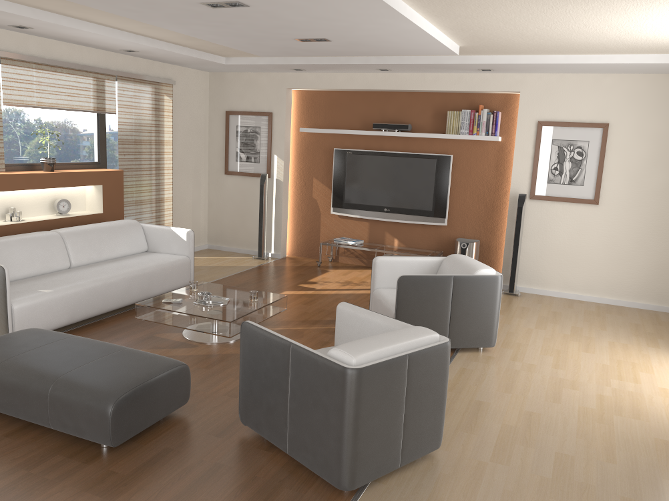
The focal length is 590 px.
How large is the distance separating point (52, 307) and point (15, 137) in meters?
2.23

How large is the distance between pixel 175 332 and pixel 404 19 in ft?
10.1

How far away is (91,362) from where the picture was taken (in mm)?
3386

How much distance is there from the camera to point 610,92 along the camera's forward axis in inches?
250

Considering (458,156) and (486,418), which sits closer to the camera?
(486,418)

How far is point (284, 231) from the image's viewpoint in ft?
27.2

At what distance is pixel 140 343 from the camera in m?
4.72

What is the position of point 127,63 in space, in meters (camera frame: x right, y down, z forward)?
(-2.39, -2.17, 6.86)

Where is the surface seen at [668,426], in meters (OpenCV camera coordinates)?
(2.10, 1.11, 3.72)

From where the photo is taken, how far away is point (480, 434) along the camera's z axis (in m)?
3.50

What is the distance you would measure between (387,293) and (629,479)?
95.8 inches

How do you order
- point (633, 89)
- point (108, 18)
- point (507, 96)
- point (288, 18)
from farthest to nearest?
point (507, 96), point (633, 89), point (108, 18), point (288, 18)

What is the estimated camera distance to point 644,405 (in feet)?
13.1

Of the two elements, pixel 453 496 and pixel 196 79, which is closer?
pixel 453 496

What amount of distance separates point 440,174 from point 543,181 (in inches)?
48.5

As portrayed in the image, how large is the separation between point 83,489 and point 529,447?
236 centimetres

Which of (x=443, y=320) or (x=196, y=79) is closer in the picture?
(x=443, y=320)

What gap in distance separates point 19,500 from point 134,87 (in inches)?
211

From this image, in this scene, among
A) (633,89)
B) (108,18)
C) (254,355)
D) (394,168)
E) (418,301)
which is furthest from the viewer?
(394,168)

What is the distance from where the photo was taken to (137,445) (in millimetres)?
3186

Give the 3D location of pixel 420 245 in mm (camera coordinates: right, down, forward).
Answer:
(1117, -69, 7704)

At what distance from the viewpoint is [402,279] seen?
4601 millimetres

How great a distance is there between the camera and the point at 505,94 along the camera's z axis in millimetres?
7011
